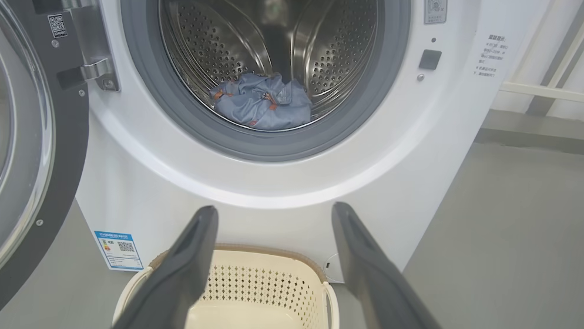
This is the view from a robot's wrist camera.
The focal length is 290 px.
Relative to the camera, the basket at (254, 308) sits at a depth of 20.7in.
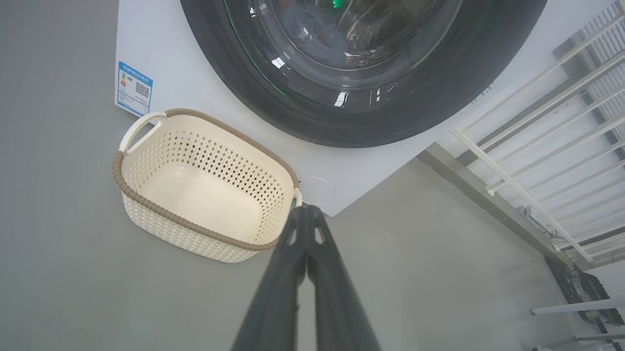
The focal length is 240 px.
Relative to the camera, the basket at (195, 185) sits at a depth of 20.2in.
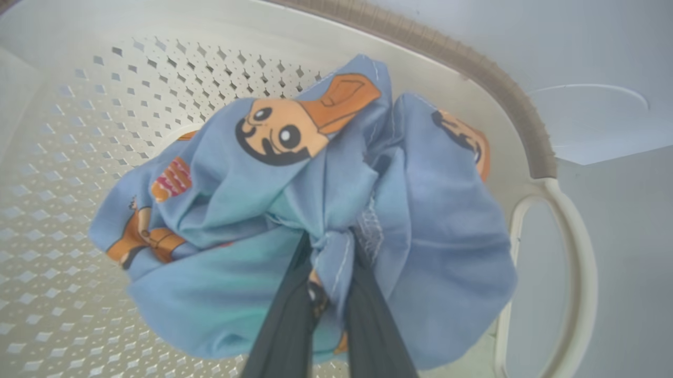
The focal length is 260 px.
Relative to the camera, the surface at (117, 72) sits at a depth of 6.1in.
